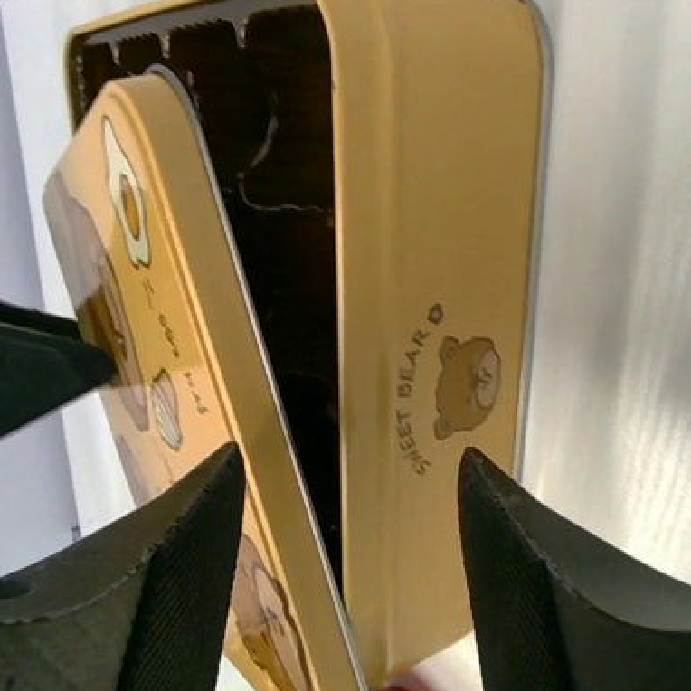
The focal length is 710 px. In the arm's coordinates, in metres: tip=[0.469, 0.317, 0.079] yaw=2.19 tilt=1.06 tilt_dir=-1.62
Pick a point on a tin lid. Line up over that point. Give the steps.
Tin lid: at (136, 210)
Where the gripper would land: (394, 450)
Offset right in the picture: about -0.051 m
Offset up in the picture: about 0.050 m
Picture right, in the arm's axes = (cos(yaw), sin(yaw)) = (cos(2.19), sin(2.19)) = (-0.580, 0.814)
Picture up, in the arm's axes = (-sin(yaw), cos(yaw)) = (-0.814, -0.580)
Move = offset right * picture right + offset up * picture up = -0.051 * (-0.580, 0.814) + 0.050 * (-0.814, -0.580) = (-0.011, -0.071) m
Target = tip + move = (0.469, 0.317) + (-0.011, -0.071) = (0.458, 0.246) m
Distance to move = sqrt((-0.011)^2 + (-0.071)^2) = 0.072 m
Already lined up (within 0.02 m)? 0.072 >= 0.02, so no
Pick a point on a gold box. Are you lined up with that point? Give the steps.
Gold box: at (290, 196)
Where the gripper would land: (394, 450)
Offset right in the picture: about -0.047 m
Offset up in the picture: about 0.052 m
Picture right, in the arm's axes = (cos(yaw), sin(yaw)) = (cos(2.19), sin(2.19)) = (-0.580, 0.814)
Picture up, in the arm's axes = (-sin(yaw), cos(yaw)) = (-0.814, -0.580)
Move = offset right * picture right + offset up * picture up = -0.047 * (-0.580, 0.814) + 0.052 * (-0.814, -0.580) = (-0.015, -0.068) m
Target = tip + move = (0.469, 0.317) + (-0.015, -0.068) = (0.454, 0.249) m
Distance to move = sqrt((-0.015)^2 + (-0.068)^2) = 0.070 m
Lined up (within 0.02 m)? 0.070 >= 0.02, so no
